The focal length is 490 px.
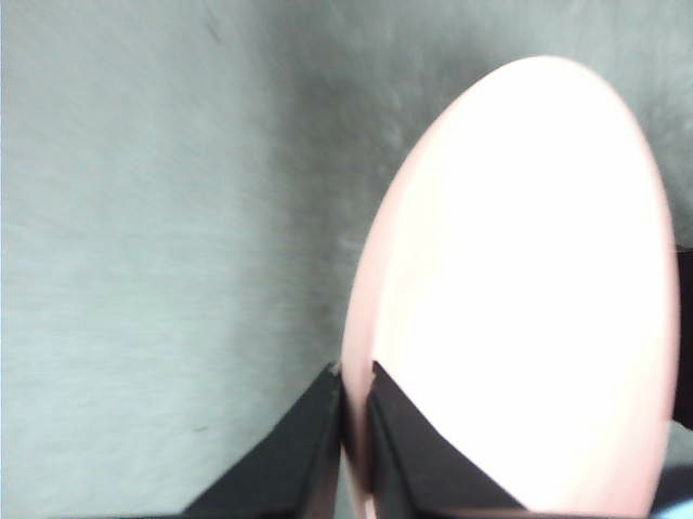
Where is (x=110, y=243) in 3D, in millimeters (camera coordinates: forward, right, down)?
(305, -151, -10)

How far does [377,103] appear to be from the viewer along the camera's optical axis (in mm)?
328

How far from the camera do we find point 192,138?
1.024 ft

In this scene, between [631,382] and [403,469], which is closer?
[403,469]

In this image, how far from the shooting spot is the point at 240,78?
0.32 meters

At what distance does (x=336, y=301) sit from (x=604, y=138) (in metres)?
0.18

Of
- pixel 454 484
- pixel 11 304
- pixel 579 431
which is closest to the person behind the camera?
pixel 454 484

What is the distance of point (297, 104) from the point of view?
0.32 meters

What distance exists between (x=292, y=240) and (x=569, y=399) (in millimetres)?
184

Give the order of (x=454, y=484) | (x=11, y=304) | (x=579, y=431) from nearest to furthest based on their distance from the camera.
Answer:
(x=454, y=484), (x=579, y=431), (x=11, y=304)

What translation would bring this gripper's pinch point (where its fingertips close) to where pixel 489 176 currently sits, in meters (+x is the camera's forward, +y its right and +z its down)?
(0.038, 0.043, -0.057)

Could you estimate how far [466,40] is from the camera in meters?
0.34

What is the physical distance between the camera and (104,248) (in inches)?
12.00

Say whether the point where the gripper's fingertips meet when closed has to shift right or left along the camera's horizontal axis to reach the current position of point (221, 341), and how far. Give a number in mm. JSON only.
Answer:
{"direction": "left", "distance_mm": 86}

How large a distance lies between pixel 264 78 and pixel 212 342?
0.17 meters

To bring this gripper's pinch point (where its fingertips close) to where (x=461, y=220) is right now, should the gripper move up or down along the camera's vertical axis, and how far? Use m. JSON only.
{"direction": "up", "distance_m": 0.042}

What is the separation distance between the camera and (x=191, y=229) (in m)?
0.31

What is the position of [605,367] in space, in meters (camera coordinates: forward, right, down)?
(0.228, 0.116, 0.049)

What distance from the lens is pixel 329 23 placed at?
32.4cm

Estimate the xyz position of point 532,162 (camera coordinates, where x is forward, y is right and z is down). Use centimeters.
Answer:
(17.4, 6.2, -3.4)

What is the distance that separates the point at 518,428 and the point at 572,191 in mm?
98

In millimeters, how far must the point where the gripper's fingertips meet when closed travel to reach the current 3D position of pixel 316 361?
201

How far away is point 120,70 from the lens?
0.31 metres

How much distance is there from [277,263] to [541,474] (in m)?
0.19

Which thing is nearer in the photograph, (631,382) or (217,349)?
(631,382)

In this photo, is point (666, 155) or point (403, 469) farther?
point (666, 155)

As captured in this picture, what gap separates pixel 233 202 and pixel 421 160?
0.20 meters
